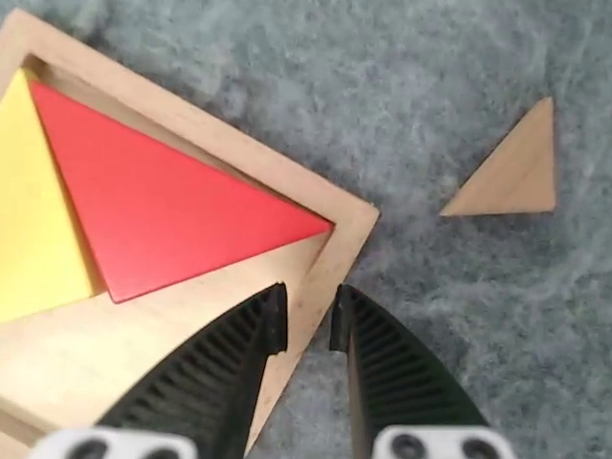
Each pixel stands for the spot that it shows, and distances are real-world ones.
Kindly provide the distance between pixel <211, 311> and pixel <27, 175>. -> 0.067 m
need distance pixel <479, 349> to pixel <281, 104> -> 0.101 m
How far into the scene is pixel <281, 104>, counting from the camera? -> 0.138 m
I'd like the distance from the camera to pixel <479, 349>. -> 0.143 m
